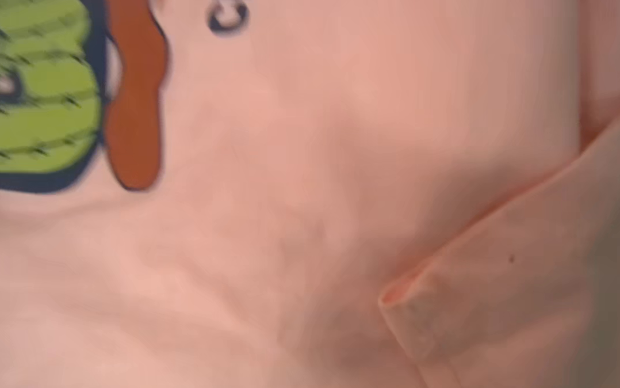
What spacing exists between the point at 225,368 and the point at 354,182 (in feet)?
0.236

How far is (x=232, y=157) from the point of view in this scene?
0.447 feet

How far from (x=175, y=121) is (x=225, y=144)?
1.9 centimetres

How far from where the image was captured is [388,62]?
0.132 meters

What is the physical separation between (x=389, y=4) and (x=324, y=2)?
22mm

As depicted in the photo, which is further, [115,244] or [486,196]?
[115,244]

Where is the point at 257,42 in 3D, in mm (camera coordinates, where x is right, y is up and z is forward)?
(-17, 48, 139)

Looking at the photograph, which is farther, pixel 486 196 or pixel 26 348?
pixel 26 348

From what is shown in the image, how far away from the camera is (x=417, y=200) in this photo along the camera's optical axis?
0.410ft

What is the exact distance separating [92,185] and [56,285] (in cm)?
3.4

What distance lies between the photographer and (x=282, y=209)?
0.432 feet

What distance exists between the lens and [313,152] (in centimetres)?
13.3

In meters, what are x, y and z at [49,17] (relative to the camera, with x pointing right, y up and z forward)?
(-0.089, 0.056, 0.150)

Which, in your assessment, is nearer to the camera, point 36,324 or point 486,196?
point 486,196

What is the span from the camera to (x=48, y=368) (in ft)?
0.448

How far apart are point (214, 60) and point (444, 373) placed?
0.122 m

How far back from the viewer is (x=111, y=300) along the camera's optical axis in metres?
0.136

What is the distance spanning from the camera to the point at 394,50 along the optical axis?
0.431 feet

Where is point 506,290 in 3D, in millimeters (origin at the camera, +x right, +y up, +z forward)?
(57, -26, 105)

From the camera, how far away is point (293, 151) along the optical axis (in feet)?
0.438

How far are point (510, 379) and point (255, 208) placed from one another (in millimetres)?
94
